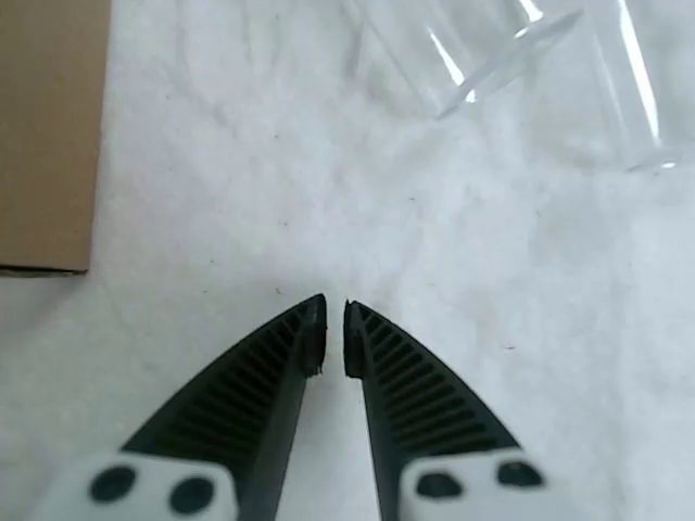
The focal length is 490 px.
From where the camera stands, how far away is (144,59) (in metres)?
0.182

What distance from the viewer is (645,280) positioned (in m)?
0.185

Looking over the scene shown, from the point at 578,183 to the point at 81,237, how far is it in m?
0.178

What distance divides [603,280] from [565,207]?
0.031 metres

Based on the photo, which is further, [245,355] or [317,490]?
[317,490]

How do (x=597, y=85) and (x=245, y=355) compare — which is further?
(x=597, y=85)

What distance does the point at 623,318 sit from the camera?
0.184 metres

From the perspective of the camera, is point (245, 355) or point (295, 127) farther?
point (295, 127)

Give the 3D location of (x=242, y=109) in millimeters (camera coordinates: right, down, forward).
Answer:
(-42, -56, 181)

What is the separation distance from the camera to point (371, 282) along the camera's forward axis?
17.6cm

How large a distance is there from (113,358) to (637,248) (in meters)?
0.194

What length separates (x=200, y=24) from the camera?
183 mm

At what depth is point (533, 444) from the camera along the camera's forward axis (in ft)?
0.590

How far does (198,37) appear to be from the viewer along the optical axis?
183mm

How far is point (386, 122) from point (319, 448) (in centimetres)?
12.1

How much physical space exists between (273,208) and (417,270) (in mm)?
57

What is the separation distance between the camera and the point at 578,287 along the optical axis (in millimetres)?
184

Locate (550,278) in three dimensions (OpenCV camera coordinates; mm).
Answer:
(73, 7, 185)

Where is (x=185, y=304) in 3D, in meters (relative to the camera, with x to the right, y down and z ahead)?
(-0.060, 0.015, 0.171)

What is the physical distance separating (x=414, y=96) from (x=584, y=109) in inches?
2.81

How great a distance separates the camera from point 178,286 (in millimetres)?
172
